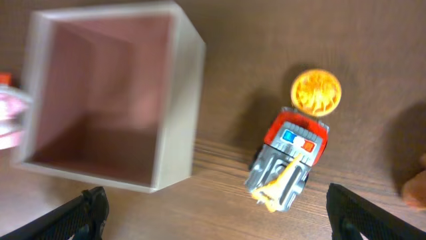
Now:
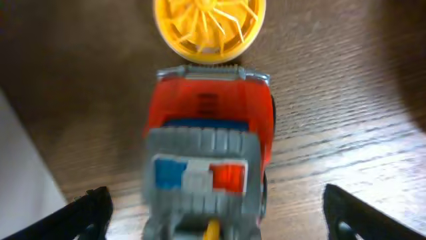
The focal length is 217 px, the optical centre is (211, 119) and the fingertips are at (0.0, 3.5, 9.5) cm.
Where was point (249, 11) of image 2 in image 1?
[331, 101]
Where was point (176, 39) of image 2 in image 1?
[296, 98]
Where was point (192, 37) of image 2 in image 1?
[303, 100]
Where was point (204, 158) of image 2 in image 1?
[303, 137]
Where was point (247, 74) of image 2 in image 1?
[321, 123]
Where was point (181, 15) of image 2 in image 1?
[303, 91]
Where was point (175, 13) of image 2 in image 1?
[301, 89]
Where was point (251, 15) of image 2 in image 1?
[331, 102]
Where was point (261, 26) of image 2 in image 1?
[333, 109]
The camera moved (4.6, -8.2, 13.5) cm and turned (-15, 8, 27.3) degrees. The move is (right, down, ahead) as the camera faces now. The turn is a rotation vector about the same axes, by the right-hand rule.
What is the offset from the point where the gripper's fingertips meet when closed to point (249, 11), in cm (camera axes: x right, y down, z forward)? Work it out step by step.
In image 1: (331, 101)
Lens distortion: small, but the shift is too small to rely on once the turn is undone
Depth by eye ≈ 9.9 cm
Right of the camera = (x - centre x) · depth / focal length = (249 - 211) · 9.9 / 217 = 1.7 cm
Down from the camera = (y - centre y) · depth / focal length = (11 - 119) · 9.9 / 217 = -4.9 cm
From the fingertips = (right, down, depth) - fingertips = (1.7, -4.9, 9.9) - (0.0, 3.5, 9.5) = (1.7, -8.4, 0.4) cm
Between the fingers? no
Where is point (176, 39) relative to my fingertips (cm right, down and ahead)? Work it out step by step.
In image 1: (296, 98)
Lens distortion: small
With the camera's turn undone = (296, 98) rotated by (15, -8, -27.3) degrees = (236, 10)
Disparity in x = 236 - 176 = 60 px
Pixels from centre = 236 - 211 = 25 px
Depth = (focal length · move right - pixels from centre · move ahead) / disparity = (217 · 4.6 - 25 · 13.5) / 60 = (998.2 - 337.5) / 60 = 660.7 / 60 = 11.0 cm
Right of the camera = (x - centre x) · depth / focal length = (176 - 211) · 11.0 / 217 = -1.8 cm
Down from the camera = (y - centre y) · depth / focal length = (39 - 119) · 11.0 / 217 = -4.1 cm
From the fingertips = (right, down, depth) - fingertips = (-1.8, -4.1, 11.0) - (0.0, 3.5, 9.5) = (-1.8, -7.6, 1.5) cm
Between the fingers? no
